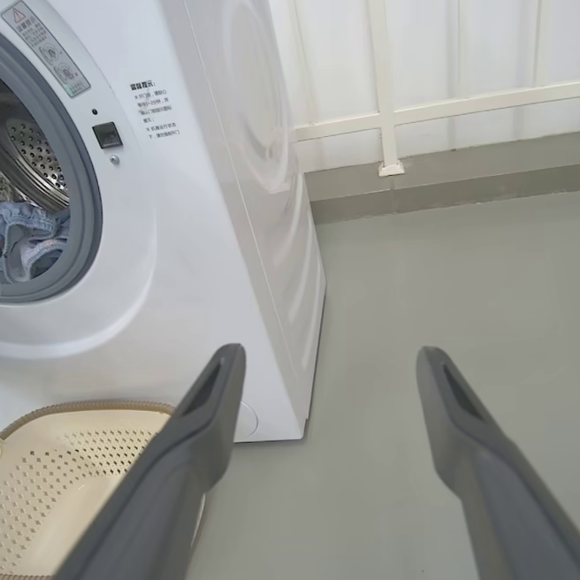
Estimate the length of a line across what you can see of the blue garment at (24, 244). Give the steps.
Real size ~ 9.3 cm
Edge pixels: (22, 281), (27, 204)
Size in the image = sqrt((27 - 22)**2 + (281 - 204)**2) = 77 px
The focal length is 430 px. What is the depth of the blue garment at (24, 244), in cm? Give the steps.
Depth = focal length * real size / size in the image = 430 * 9.3 / 77 = 51.9 cm
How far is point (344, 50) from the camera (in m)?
1.056
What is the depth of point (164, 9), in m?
0.327
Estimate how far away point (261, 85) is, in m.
0.554
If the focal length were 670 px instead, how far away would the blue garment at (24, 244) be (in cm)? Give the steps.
Depth = focal length * real size / size in the image = 670 * 9.3 / 77 = 80.9 cm
